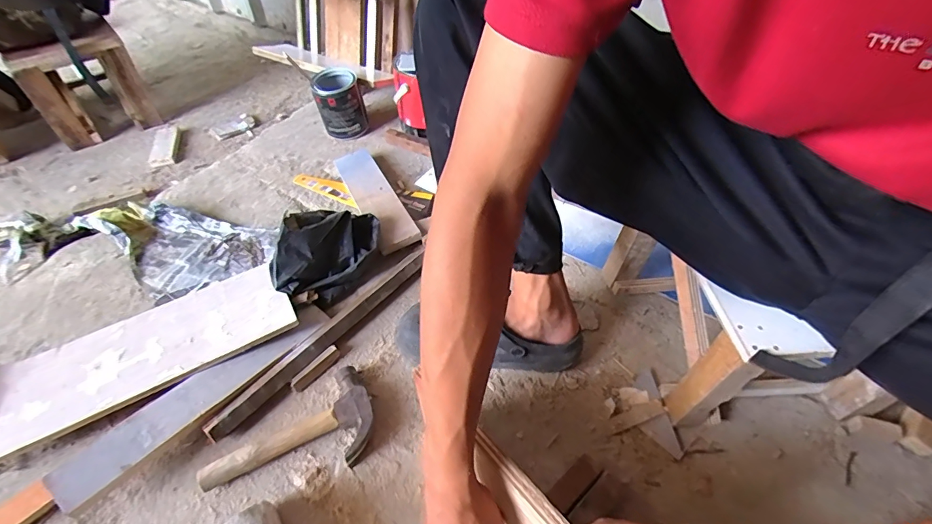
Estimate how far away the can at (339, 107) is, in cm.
103.9
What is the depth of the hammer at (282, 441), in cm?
54.4
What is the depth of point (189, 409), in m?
0.569
